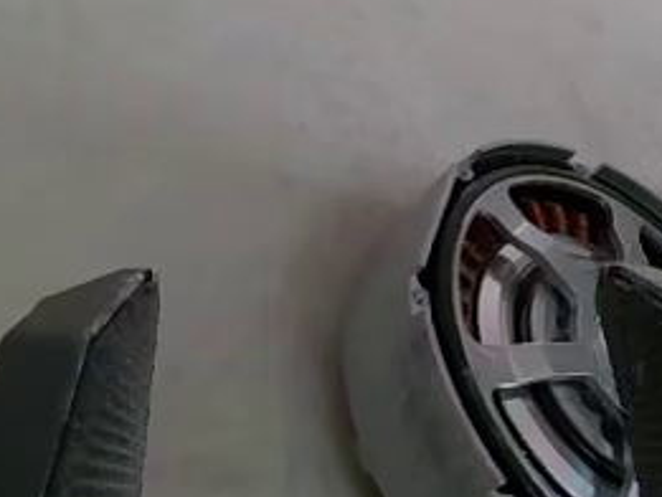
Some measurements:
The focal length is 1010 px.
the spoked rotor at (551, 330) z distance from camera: 169 millimetres
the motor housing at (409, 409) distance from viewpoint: 154 millimetres
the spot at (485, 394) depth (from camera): 152 millimetres
